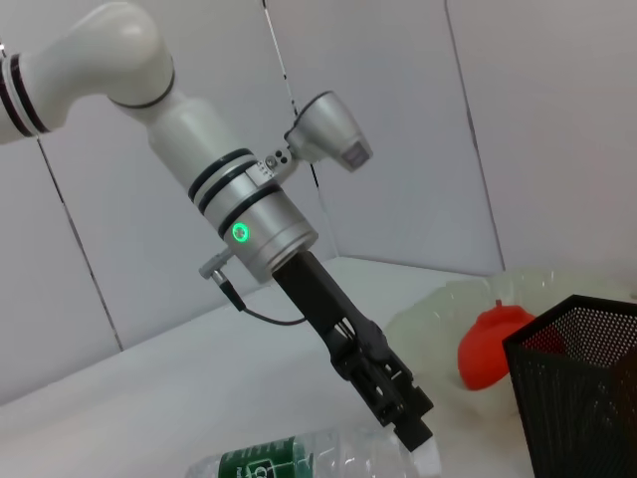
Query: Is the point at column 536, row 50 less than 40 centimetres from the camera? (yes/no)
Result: no
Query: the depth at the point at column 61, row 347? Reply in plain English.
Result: I'd estimate 91.8 centimetres.
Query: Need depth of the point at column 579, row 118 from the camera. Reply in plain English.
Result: Around 60.5 centimetres.
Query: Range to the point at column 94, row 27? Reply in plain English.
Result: It's roughly 37.5 centimetres from the lens.
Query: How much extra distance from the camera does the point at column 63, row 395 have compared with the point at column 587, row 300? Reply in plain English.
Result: The gap is 42.9 centimetres.
